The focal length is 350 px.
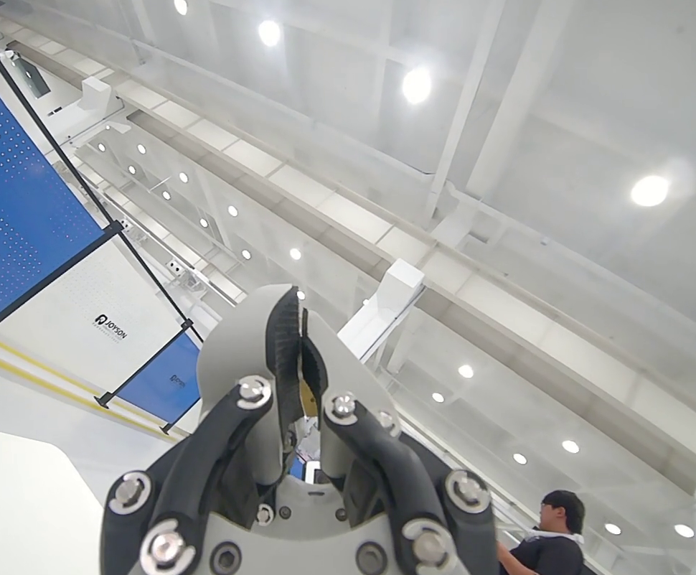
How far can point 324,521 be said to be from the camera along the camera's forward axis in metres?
0.107

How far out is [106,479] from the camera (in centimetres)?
176.3

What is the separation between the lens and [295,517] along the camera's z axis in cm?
10.7

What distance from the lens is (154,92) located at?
257.14 inches

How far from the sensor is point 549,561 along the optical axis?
1.210m
